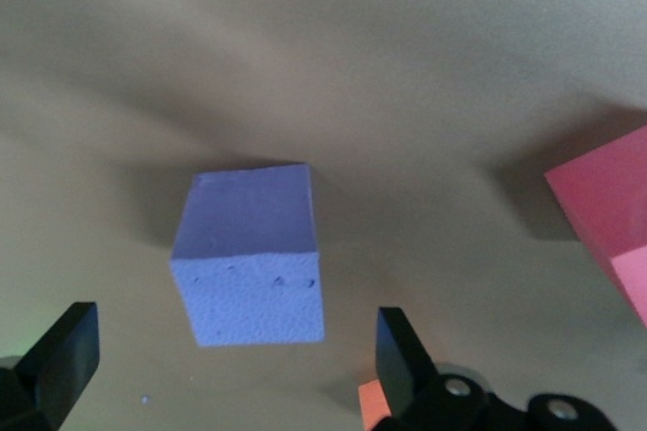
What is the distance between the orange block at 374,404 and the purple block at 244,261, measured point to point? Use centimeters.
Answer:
21.3 cm
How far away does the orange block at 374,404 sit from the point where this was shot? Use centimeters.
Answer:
33.4 cm
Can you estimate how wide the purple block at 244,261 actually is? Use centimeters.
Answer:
6.1 cm
